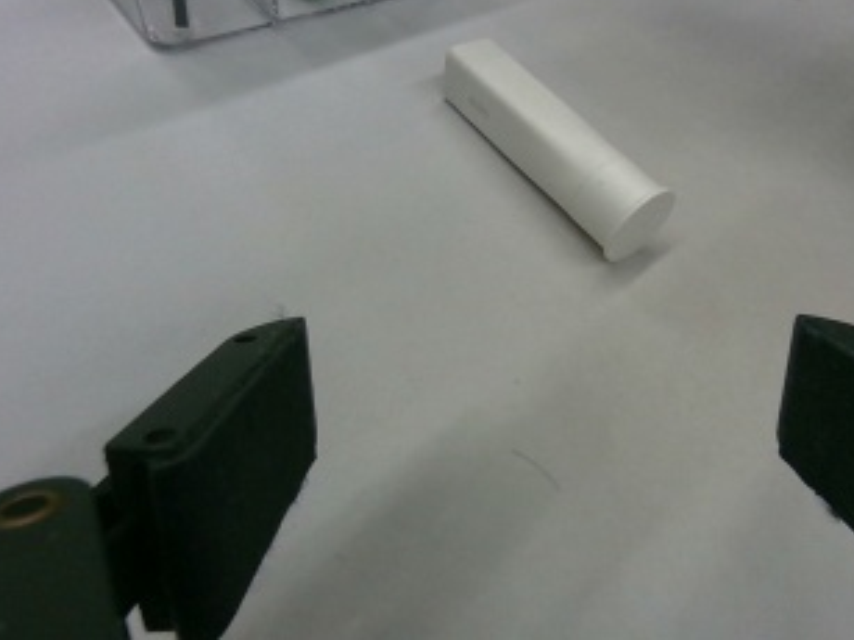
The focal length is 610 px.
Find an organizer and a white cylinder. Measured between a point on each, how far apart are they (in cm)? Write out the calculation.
Organizer: pixel (187, 6), depth ≈ 19.4 cm
White cylinder: pixel (616, 201), depth ≈ 17.0 cm
Difference across the image ≈ 15.0 cm
Depth difference = 19.4 - 17.0 = 2.4 cm
Straight-line distance = sqrt(difference across the image^2 + depth difference^2) = sqrt(15.0^2 + 2.4^2) = 15.2 cm
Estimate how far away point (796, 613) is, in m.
0.135
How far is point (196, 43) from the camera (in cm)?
20.7
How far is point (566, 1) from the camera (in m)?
0.275
